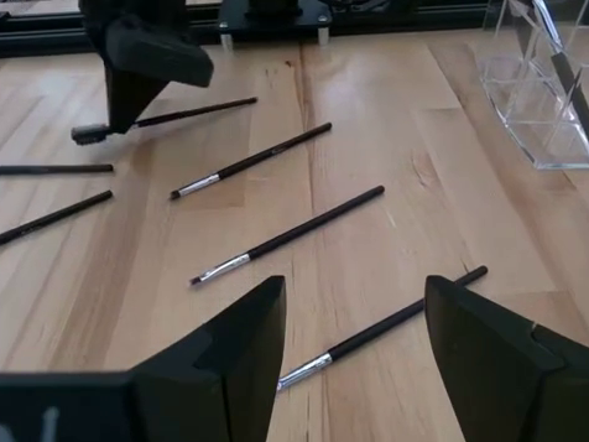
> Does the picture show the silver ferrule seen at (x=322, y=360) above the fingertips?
No.
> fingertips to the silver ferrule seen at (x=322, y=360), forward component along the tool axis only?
6.4 centimeters in the pointing direction.
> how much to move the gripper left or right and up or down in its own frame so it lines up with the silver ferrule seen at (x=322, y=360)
It's 1.0 centimeters to the left and 7.2 centimeters down.
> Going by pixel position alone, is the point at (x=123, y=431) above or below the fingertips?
In the camera image, the point at (x=123, y=431) is below the fingertips.
